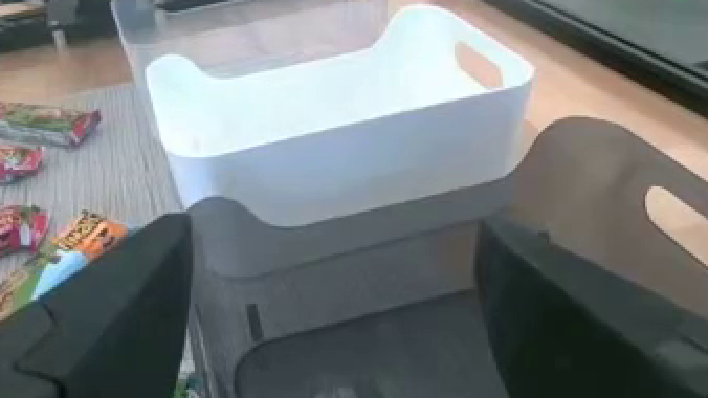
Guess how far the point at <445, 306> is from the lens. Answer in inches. ~12.8in
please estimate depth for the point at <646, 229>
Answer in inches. ~11.5in
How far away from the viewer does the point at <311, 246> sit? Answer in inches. ~11.8in
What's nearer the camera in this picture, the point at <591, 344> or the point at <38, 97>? The point at <591, 344>
